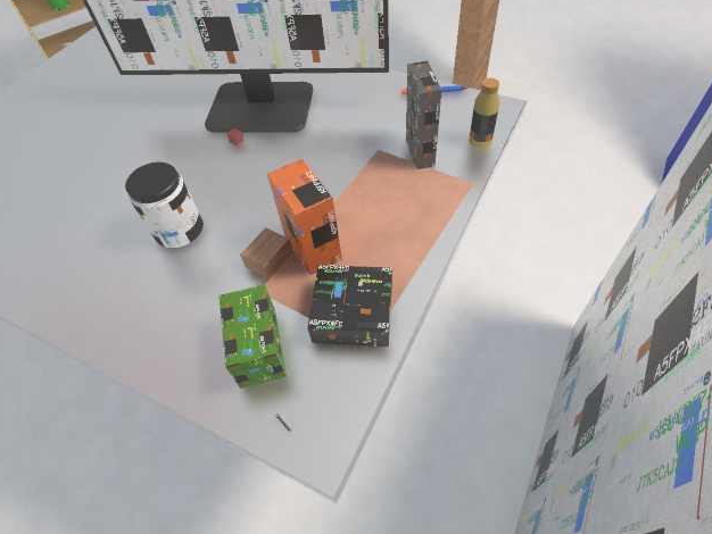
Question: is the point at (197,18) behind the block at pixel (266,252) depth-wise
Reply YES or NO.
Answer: YES

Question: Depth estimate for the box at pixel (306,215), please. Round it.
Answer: approximately 27 inches

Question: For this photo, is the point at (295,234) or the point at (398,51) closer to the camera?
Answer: the point at (295,234)

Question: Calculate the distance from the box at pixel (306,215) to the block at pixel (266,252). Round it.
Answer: approximately 5 inches

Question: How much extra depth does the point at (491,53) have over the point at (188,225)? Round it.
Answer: approximately 65 inches

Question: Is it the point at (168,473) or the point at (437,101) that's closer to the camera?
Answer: the point at (437,101)

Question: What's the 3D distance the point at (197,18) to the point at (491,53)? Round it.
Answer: approximately 77 inches

